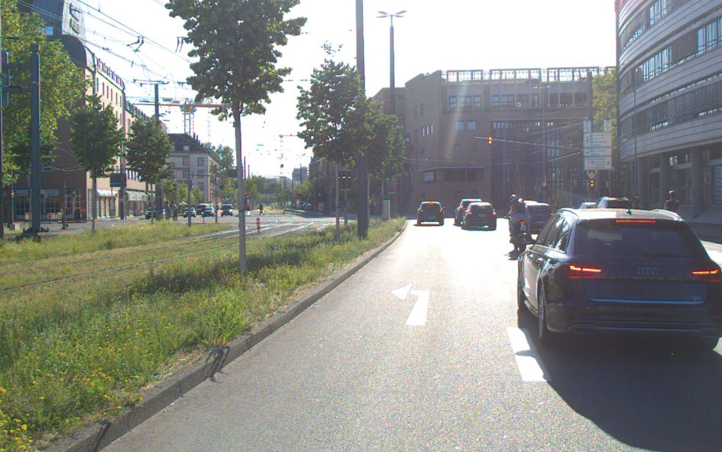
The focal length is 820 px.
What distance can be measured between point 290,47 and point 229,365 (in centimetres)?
746

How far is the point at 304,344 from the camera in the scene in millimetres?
8922

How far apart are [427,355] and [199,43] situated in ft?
25.2

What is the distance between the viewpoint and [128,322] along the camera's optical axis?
27.7 ft

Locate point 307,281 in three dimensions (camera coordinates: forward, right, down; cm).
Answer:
(1437, -93, 92)

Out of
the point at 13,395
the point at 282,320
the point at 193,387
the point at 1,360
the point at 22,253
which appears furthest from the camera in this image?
the point at 22,253

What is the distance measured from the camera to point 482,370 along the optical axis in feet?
25.1

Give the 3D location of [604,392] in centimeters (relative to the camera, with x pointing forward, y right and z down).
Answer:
(684, 203, 132)

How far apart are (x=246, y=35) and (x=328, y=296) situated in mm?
4195

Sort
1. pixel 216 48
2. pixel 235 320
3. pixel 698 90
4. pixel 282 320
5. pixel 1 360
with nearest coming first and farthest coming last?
1. pixel 1 360
2. pixel 235 320
3. pixel 282 320
4. pixel 216 48
5. pixel 698 90

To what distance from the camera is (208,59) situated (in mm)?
13810

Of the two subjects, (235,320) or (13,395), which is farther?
(235,320)

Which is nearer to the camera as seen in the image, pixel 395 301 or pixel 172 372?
pixel 172 372

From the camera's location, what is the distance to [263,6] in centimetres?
1305

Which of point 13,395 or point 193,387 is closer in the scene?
point 13,395

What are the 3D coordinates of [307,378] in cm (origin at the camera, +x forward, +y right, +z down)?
(730, -47, 127)

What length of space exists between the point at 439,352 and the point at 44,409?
4250mm

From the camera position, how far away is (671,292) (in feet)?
25.2

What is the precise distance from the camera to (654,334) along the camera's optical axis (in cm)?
756

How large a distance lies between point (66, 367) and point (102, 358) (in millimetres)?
810

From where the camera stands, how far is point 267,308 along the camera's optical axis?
10.7 meters

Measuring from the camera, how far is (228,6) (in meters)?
12.7

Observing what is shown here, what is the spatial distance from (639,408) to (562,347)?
1778mm
